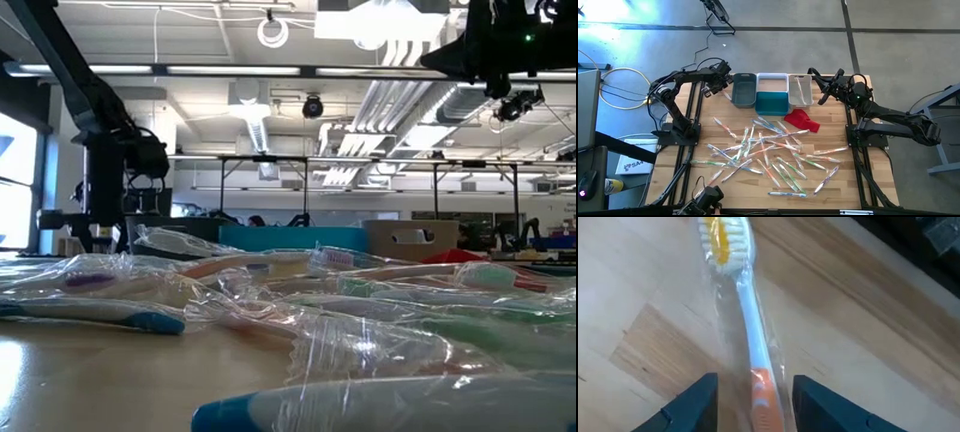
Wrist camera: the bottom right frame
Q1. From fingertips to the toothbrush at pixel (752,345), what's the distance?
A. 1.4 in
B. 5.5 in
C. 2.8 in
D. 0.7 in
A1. D.

